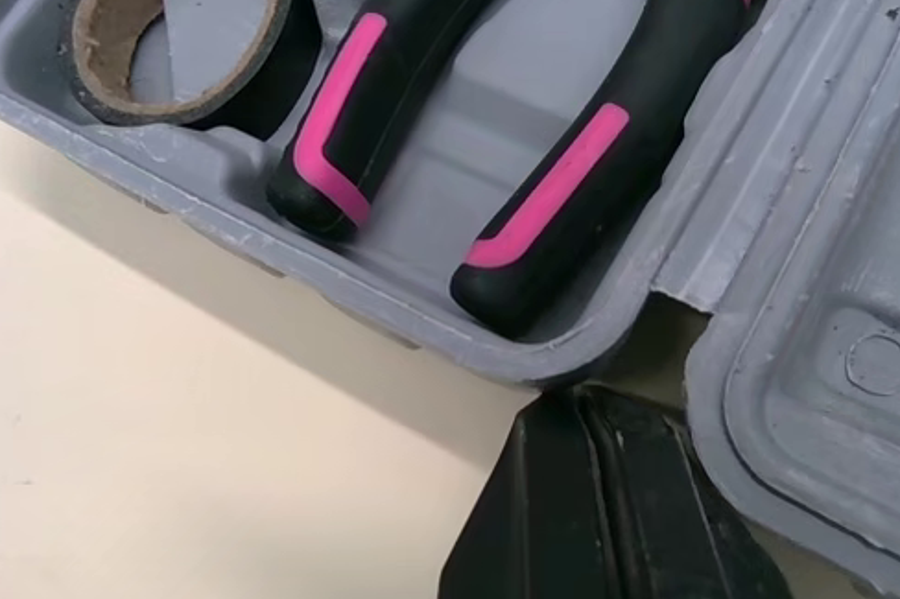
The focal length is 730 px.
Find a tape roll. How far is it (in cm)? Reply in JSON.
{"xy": [118, 6], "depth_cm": 12.3}
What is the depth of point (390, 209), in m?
0.110
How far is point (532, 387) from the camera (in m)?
0.087
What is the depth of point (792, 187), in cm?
8.2
